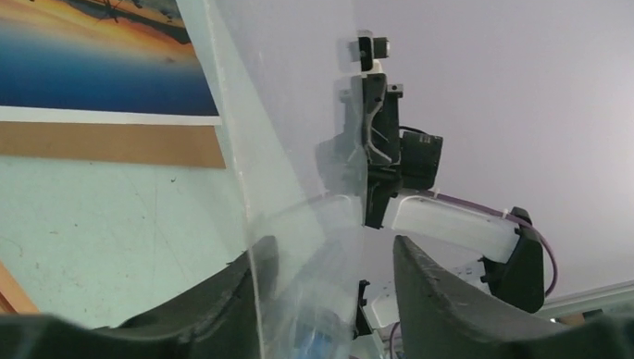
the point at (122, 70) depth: 57.3 cm.
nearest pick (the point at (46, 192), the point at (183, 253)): The point at (46, 192).
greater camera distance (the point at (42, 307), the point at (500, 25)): The point at (500, 25).
